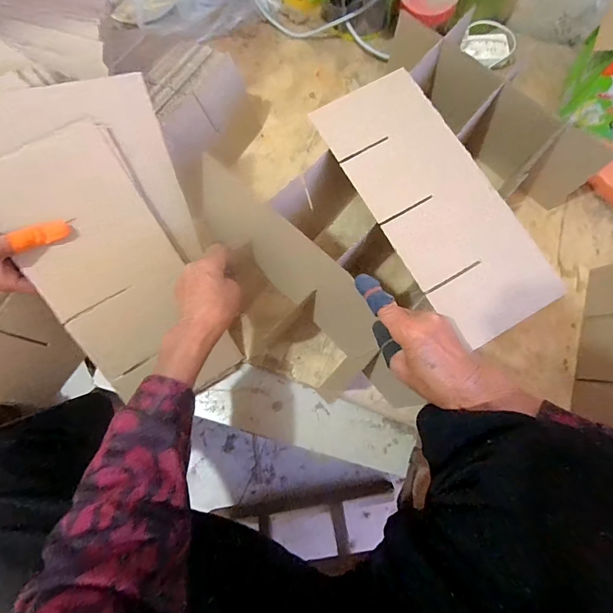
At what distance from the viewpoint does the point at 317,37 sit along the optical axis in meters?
0.712

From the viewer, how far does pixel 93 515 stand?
29.4 cm

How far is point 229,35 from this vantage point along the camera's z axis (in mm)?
724

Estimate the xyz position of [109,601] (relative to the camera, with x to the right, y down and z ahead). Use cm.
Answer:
(-12.8, 19.0, 26.0)

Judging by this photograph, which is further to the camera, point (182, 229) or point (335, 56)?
point (335, 56)

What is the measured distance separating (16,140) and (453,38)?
579 mm

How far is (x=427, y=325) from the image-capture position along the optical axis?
1.105 feet

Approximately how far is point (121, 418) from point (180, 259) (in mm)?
214

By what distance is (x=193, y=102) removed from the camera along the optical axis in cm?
53.3

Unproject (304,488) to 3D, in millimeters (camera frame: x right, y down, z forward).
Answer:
(-4, 358, 777)

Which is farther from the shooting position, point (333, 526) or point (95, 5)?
point (333, 526)

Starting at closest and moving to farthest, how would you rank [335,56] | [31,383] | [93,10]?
[93,10] → [31,383] → [335,56]

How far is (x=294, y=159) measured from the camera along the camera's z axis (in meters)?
0.647

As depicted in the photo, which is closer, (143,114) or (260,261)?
(143,114)

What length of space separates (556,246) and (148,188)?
0.614 metres

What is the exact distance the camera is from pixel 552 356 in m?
0.564

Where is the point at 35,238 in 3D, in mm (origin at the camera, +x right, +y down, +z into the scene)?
(-294, -75, 407)

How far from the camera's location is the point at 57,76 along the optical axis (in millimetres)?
403

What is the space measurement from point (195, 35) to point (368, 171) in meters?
0.541

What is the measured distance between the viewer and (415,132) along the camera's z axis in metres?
0.478

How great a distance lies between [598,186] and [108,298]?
758 mm

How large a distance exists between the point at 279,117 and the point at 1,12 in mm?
403

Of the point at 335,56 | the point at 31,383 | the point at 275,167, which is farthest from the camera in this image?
the point at 335,56
